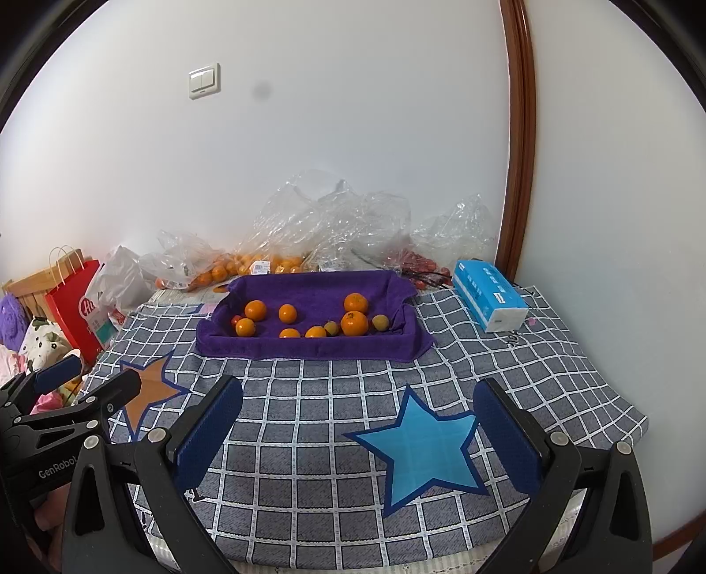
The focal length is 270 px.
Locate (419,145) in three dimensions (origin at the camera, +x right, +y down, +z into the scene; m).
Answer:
(0.148, -0.372, 0.565)

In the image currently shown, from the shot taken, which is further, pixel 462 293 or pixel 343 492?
pixel 462 293

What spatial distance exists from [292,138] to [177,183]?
0.34 meters

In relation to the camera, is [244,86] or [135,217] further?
[135,217]

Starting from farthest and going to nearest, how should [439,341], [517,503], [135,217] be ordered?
[135,217], [439,341], [517,503]

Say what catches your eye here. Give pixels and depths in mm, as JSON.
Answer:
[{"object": "blue tissue box", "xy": [490, 296], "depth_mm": 424}, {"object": "blue star", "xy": [419, 446], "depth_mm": 273}]

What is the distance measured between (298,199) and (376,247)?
7.77 inches

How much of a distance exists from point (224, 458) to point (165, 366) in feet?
0.70

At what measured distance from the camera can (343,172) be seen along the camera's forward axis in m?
0.59

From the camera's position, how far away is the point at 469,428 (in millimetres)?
283

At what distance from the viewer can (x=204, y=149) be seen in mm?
522

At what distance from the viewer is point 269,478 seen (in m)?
0.24

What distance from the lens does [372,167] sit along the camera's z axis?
59.1cm

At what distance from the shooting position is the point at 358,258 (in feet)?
1.84

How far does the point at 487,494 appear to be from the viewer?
0.21 m

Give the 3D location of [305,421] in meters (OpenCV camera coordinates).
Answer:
(-0.066, 0.150, 0.309)

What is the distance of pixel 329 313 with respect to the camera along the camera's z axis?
491 mm

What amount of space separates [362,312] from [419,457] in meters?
0.27
